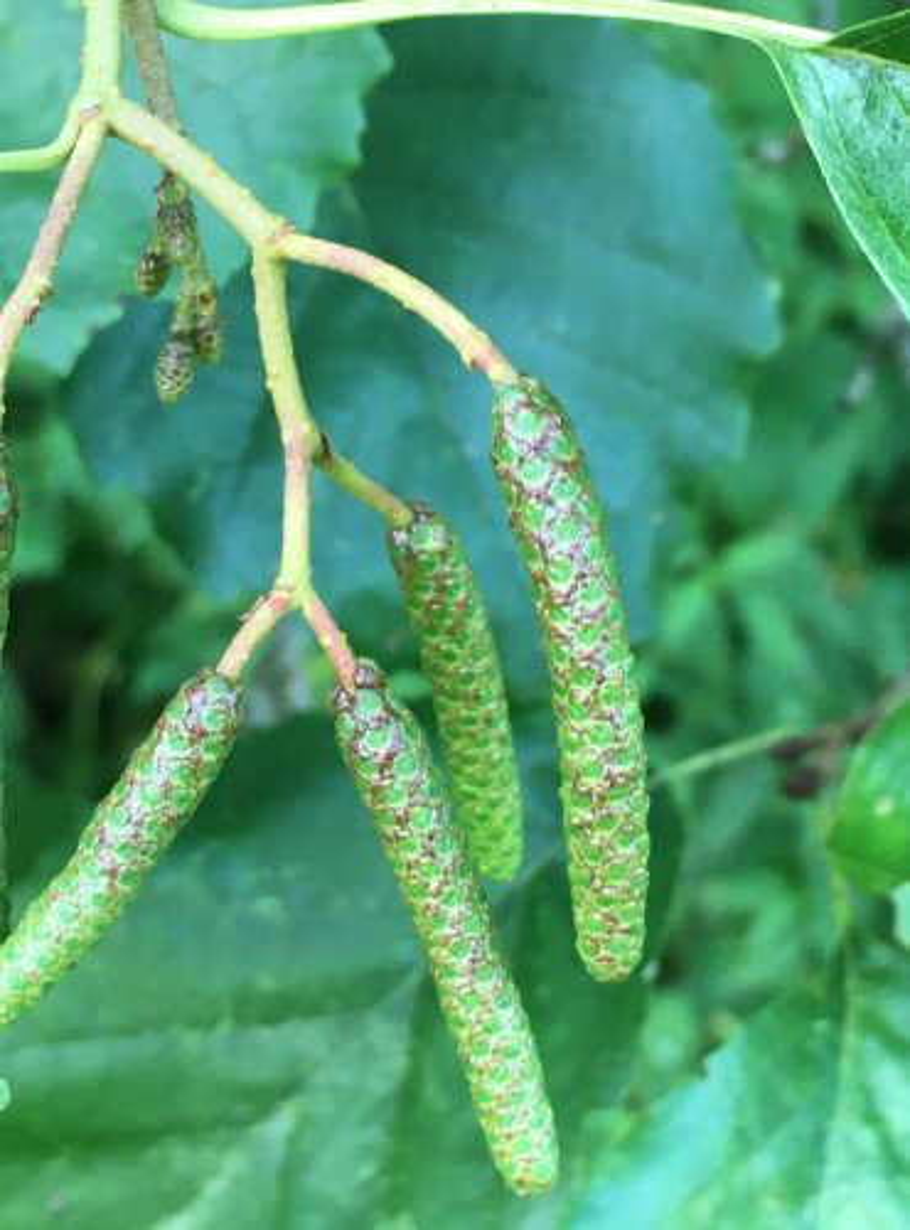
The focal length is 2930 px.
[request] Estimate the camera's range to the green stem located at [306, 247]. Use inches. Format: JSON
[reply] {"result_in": 5.8}
